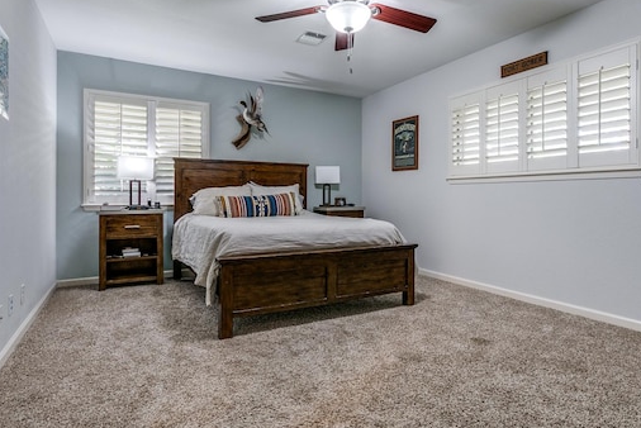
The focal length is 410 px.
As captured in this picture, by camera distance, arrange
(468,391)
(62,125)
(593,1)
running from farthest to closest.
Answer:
(62,125) > (593,1) > (468,391)

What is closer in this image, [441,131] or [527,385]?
[527,385]

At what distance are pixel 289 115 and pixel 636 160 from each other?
4176 millimetres

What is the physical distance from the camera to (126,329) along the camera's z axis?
3.14 m

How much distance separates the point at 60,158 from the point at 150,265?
149cm

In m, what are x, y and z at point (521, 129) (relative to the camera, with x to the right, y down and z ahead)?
(1.90, -0.79, 3.68)

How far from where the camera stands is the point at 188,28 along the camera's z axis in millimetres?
3772

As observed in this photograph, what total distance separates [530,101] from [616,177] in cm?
105

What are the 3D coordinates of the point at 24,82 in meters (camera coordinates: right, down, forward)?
(-2.10, -0.94, 3.05)

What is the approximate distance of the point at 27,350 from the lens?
2734 millimetres

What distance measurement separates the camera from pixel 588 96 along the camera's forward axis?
3.08 m

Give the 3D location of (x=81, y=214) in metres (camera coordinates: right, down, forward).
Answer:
(-2.60, 0.00, 4.72)

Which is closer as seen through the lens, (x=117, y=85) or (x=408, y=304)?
(x=408, y=304)

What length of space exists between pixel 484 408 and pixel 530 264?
220 centimetres

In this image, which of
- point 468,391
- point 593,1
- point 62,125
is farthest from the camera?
point 62,125

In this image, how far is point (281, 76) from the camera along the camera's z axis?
5242 mm

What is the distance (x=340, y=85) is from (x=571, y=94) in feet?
10.2

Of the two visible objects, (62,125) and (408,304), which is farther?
(62,125)

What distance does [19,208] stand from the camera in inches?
117

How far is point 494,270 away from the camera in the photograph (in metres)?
4.05

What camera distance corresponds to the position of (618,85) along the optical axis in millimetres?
2873

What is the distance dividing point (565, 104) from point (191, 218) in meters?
3.74

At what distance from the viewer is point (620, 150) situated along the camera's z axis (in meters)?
2.88
